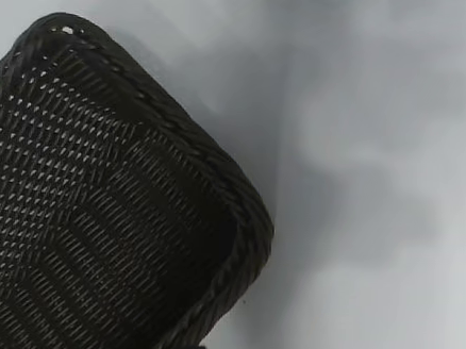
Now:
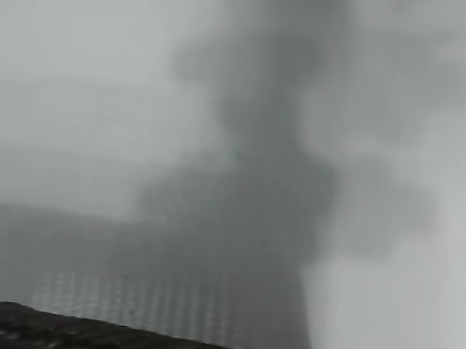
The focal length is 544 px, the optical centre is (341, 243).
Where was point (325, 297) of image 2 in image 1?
[327, 310]
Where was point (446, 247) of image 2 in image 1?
[447, 260]
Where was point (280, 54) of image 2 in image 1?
[283, 70]
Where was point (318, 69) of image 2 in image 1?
[320, 85]
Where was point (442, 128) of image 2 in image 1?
[442, 143]
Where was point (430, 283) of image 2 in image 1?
[432, 296]
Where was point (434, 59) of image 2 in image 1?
[435, 75]
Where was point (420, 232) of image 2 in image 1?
[422, 246]
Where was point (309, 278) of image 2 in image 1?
[311, 291]
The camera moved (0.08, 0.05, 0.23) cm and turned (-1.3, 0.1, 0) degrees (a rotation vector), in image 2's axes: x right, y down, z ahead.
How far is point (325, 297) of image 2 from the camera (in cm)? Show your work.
In image 1: (327, 310)
Lens distortion: small
With the camera's turn undone = (327, 310) rotated by (1.3, -0.1, 0) degrees = (326, 298)
Shift in x = 326 − 325 = 1 px, too small to triangulate
Depth ≈ 36.0 cm
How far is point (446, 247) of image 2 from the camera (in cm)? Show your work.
In image 1: (447, 260)
Lens distortion: small
With the camera's turn undone = (447, 260) rotated by (1.3, -0.1, 0) degrees = (446, 248)
Shift in y = 248 − 247 = 1 px, too small to triangulate
Depth ≈ 34.5 cm
